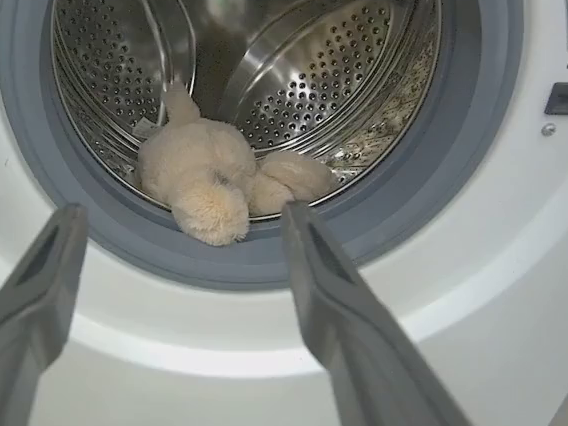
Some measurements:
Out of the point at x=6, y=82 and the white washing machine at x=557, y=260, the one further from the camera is the white washing machine at x=557, y=260.
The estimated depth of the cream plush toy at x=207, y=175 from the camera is 45.0 centimeters.
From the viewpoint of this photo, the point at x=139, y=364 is 41.7 centimeters away.
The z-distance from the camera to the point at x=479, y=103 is 35.3 centimeters.
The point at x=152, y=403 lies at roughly 44.6 centimeters from the camera.
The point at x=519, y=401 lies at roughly 50.0 centimeters from the camera.
